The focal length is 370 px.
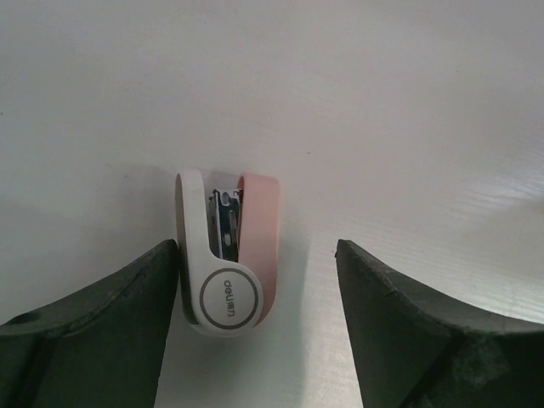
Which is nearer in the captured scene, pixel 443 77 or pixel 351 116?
pixel 351 116

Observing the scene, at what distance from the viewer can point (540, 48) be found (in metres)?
0.258

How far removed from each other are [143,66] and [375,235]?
0.135 meters

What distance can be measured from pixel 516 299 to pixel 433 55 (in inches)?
5.78

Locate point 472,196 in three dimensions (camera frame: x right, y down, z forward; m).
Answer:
(0.109, -0.004, 0.202)

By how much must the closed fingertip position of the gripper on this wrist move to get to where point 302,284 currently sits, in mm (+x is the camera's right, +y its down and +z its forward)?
(19, 17, 11)

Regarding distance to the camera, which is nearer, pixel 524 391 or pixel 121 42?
pixel 524 391

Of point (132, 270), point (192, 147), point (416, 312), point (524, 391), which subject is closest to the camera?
point (524, 391)

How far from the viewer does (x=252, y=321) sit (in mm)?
124

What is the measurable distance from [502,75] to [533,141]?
0.155ft

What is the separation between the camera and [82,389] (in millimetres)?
68

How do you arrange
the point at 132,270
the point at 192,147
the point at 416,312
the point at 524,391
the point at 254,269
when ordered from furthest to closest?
the point at 192,147 > the point at 254,269 > the point at 132,270 > the point at 416,312 > the point at 524,391

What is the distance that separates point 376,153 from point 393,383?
0.128m

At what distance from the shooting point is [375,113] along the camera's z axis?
0.199 metres

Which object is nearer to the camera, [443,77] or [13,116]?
[13,116]

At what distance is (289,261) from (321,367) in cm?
4.6

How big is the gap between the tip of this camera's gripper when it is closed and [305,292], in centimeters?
3.1

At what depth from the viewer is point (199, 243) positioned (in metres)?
0.126

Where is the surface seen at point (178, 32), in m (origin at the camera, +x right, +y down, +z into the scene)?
(-0.046, -0.084, 0.179)

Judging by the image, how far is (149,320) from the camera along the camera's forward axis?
0.108 metres

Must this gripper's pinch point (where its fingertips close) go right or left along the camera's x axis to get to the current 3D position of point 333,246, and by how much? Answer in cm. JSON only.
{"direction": "right", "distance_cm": 3.4}

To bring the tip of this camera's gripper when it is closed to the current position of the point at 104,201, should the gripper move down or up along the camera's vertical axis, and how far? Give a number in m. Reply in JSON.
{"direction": "up", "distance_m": 0.020}

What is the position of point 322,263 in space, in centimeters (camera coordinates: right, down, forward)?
(2.3, 2.7, 16.5)

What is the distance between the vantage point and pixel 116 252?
14.2 centimetres

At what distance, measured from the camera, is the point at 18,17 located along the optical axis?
0.159 m

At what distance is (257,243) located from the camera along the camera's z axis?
5.31 inches

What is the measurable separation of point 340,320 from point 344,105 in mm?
109
